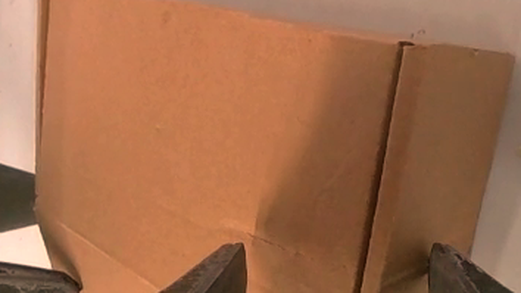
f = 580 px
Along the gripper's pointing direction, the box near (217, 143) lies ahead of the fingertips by 0.036 meters.
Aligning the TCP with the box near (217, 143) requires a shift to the left.
